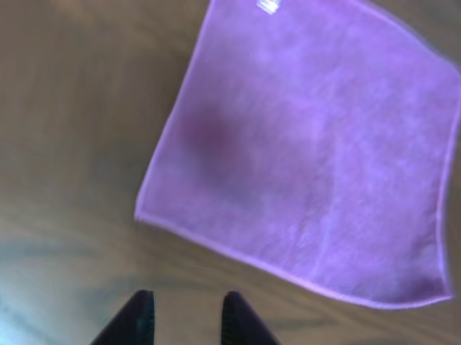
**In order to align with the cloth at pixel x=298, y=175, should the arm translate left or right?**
Right!

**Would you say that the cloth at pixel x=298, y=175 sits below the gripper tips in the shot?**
No.

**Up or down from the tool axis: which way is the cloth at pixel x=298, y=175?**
It's down.

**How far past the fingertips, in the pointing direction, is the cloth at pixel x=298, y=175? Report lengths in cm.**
21.2 centimetres more.

